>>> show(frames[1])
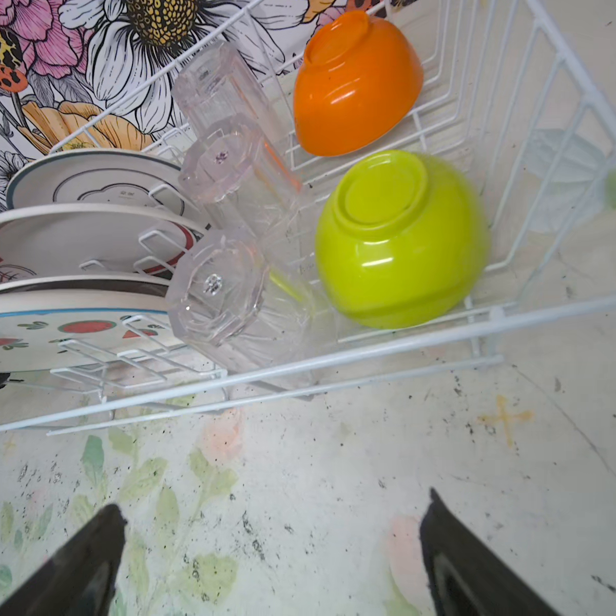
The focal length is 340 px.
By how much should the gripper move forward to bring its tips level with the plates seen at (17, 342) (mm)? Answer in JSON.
{"result_mm": 139}

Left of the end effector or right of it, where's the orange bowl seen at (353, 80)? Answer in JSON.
{"result": "right"}

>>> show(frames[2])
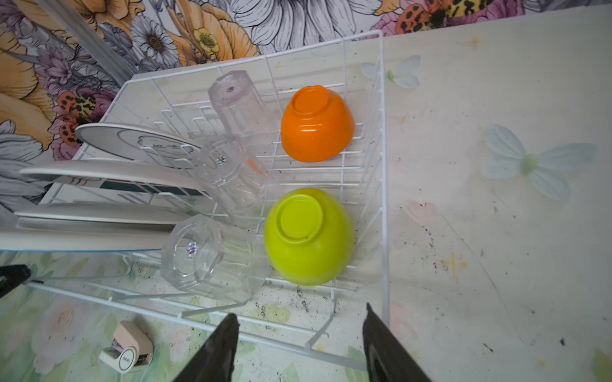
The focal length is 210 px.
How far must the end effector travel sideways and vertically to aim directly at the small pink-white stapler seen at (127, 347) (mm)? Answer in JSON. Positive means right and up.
{"right_mm": -218, "up_mm": -190}

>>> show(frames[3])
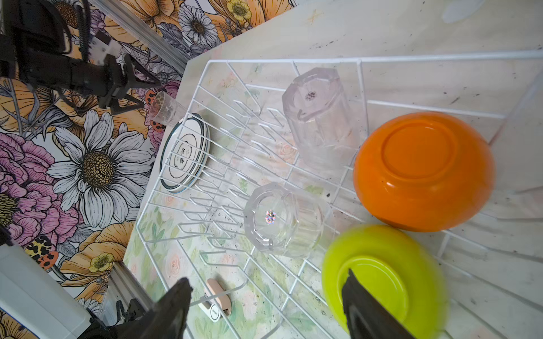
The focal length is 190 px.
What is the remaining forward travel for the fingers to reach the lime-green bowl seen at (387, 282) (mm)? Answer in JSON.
{"result_mm": 37}

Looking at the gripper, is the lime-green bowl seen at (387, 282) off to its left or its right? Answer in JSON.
{"result": "right"}

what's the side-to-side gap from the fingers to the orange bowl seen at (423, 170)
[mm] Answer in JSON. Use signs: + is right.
{"right_mm": 132}

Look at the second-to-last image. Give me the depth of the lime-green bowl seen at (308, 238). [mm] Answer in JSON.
{"result_mm": 209}

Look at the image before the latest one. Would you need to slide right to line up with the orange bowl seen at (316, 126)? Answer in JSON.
{"result": true}

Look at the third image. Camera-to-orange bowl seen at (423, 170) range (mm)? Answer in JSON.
{"result_mm": 157}

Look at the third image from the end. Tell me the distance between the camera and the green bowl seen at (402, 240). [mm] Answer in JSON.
{"result_mm": 170}

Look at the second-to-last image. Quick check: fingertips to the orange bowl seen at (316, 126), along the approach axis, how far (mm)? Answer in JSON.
{"result_mm": 233}

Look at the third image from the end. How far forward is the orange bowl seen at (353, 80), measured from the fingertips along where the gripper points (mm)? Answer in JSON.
{"result_mm": 244}

